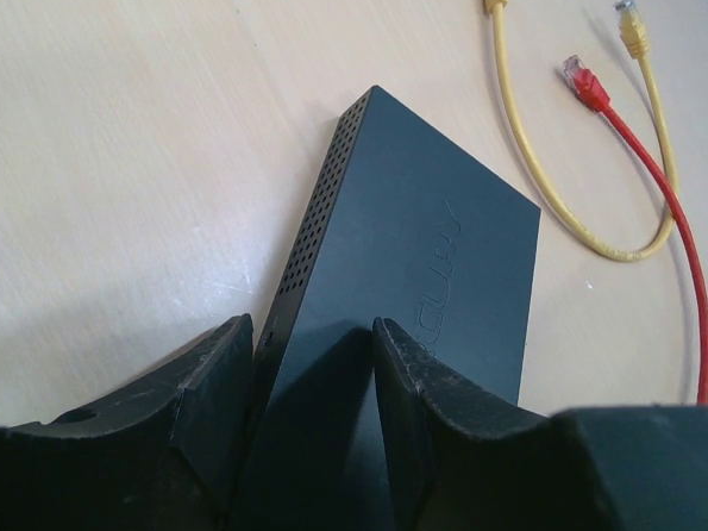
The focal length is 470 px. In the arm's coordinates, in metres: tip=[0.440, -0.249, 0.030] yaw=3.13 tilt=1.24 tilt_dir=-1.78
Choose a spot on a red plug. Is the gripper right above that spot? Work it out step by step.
Red plug: at (582, 81)
Where the gripper would land: (312, 326)
Offset right in the image ≈ 0.191 m
Offset up in the image ≈ 0.174 m
Image right, in the arm's axes = (cos(yaw), sin(yaw)) = (cos(3.13), sin(3.13)) = (-1.000, 0.012)
Image up, in the arm's axes = (-sin(yaw), cos(yaw)) = (-0.012, -1.000)
Move = offset right × image right + offset up × image up = 0.191 × (-1.000, 0.012) + 0.174 × (-0.012, -1.000) = (-0.193, -0.172) m
Target = tip + move = (0.440, -0.249) + (-0.193, -0.172) = (0.247, -0.421) m
Length of the move = √((-0.193)² + (-0.172)²) = 0.259 m
Lined up (within 0.02 m)? 0.259 ≥ 0.02, so no
